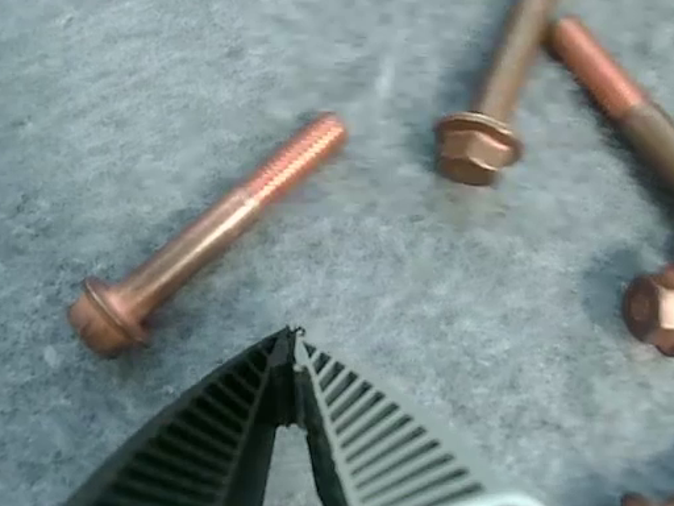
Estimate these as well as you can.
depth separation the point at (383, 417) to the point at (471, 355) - 4cm
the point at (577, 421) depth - 13cm
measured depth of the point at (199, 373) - 14cm
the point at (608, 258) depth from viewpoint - 14cm
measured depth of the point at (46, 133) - 14cm
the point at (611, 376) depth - 13cm
